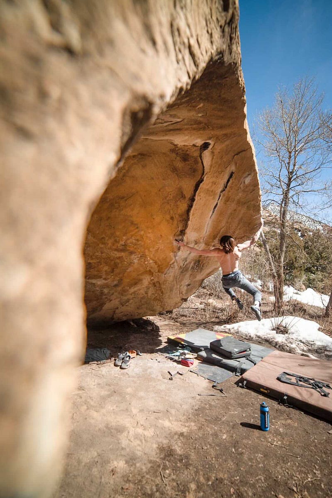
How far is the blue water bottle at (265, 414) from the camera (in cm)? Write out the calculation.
Endpoints: (264, 401), (264, 431)
Physical size ≈ 29.4 cm
Apparent size = 431 − 401 = 30 px
Focal length ≈ 260 px
Distance from the camera = focal length × physical size ÷ apparent size = 260 × 29.4 ÷ 30 = 254.8 cm
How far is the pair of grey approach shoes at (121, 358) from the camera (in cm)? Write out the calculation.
Endpoints: (126, 351), (117, 366)
Physical size ≈ 28.7 cm
Apparent size = √((126 − 117)² + (366 − 351)²) = 17 px
Distance from the camera = focal length × physical size ÷ apparent size = 260 × 28.7 ÷ 17 = 438.9 cm
